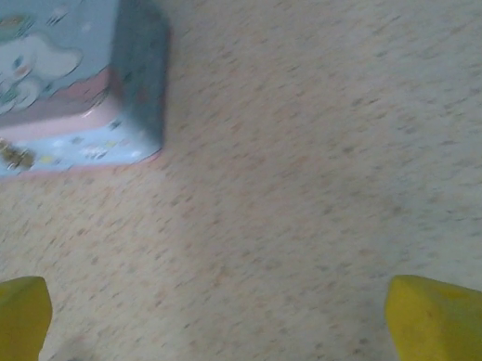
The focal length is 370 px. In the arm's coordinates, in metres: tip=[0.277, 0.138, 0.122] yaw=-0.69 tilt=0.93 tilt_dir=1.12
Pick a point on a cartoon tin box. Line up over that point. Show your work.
Cartoon tin box: at (39, 67)
Where the gripper would land: (281, 311)
Offset right in the picture ≈ -0.118 m
Offset up in the picture ≈ 0.130 m
Picture right, in the arm's axes = (cos(yaw), sin(yaw)) = (cos(-0.69), sin(-0.69)) = (0.771, -0.637)
Picture up, in the arm's axes = (-sin(yaw), cos(yaw)) = (0.637, 0.771)
Move = offset right * picture right + offset up * picture up = -0.118 * (0.771, -0.637) + 0.130 * (0.637, 0.771) = (-0.008, 0.175) m
Target = tip + move = (0.277, 0.138) + (-0.008, 0.175) = (0.269, 0.313) m
Distance to move = sqrt((-0.008)^2 + 0.175^2) = 0.175 m
Lined up before moving (within 0.02 m)? 0.175 >= 0.02, so no
